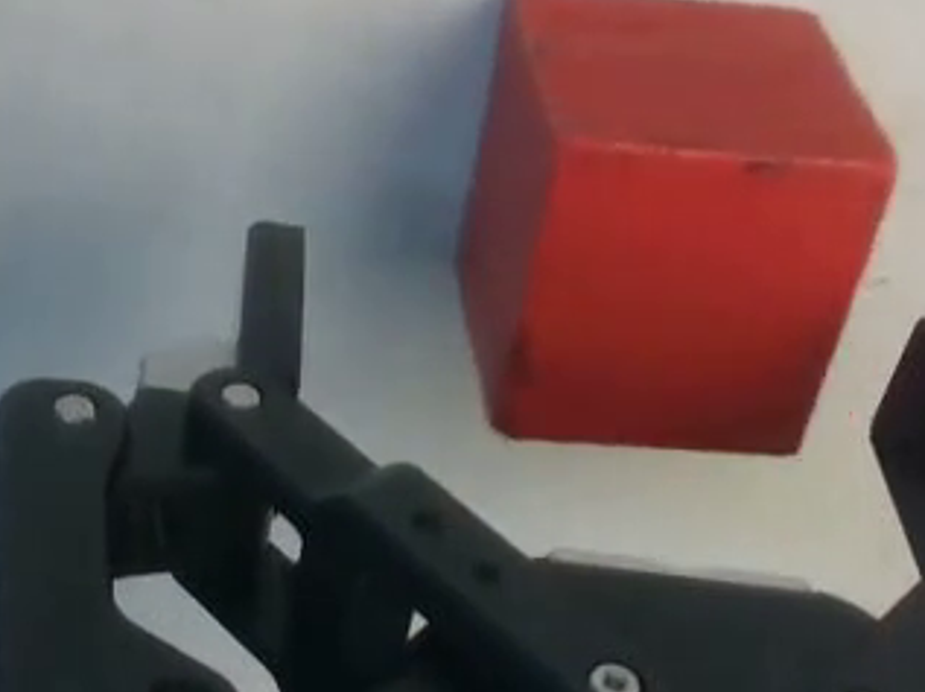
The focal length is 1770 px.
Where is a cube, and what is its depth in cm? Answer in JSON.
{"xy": [675, 220], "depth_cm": 24.3}
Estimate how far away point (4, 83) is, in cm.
27.9
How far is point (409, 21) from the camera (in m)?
0.28
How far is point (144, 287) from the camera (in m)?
0.30
